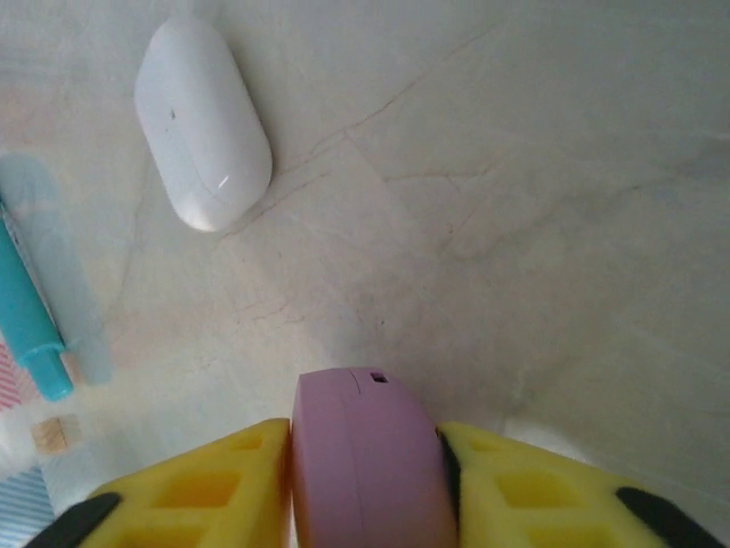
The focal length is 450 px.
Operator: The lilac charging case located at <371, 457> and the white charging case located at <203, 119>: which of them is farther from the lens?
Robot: the white charging case
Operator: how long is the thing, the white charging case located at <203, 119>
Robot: 5.9 cm
